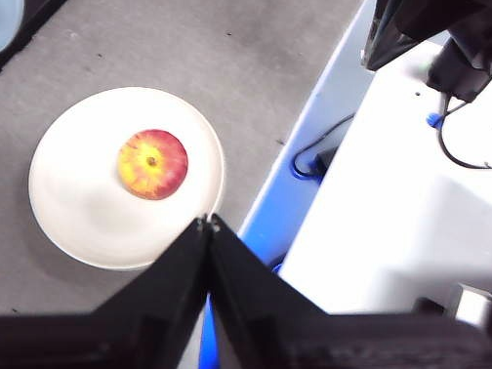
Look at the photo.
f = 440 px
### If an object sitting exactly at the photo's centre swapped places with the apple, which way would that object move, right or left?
Left.

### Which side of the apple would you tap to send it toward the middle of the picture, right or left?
Left.

